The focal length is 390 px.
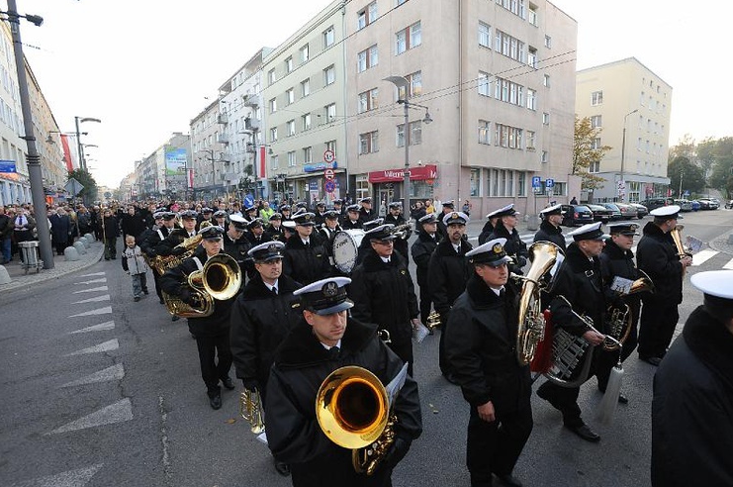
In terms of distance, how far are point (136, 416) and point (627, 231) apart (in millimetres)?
6084

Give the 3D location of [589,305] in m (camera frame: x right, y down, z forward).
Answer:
(2.15, 0.60, 3.81)

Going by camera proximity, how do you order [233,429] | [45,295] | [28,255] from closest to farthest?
[233,429] → [45,295] → [28,255]

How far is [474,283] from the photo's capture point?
3.03 meters

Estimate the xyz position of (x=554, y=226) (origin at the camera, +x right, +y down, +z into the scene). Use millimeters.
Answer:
(3187, -293, 6691)

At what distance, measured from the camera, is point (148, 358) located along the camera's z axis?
6098mm

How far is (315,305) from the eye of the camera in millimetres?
2243

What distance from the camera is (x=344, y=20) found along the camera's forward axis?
33.5 m

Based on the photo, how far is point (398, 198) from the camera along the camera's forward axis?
3051cm

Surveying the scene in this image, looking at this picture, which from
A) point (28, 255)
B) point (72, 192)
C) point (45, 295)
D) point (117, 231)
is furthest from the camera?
point (72, 192)

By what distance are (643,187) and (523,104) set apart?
37193 mm

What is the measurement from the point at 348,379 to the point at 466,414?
2.81 meters

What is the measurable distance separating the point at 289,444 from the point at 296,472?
30 cm

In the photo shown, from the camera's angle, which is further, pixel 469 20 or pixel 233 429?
pixel 469 20

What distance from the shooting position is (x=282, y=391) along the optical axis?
2102 millimetres

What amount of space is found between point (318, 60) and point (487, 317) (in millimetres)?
38721

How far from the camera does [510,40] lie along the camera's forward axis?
3136 centimetres

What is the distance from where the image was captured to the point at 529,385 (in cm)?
309

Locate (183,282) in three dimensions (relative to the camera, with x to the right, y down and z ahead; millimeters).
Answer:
(-2169, 463, 4682)

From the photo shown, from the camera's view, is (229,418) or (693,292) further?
(693,292)

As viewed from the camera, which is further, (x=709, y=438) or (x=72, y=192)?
(x=72, y=192)

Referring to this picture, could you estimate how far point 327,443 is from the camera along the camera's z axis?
2057 millimetres

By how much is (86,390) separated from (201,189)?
71.8m
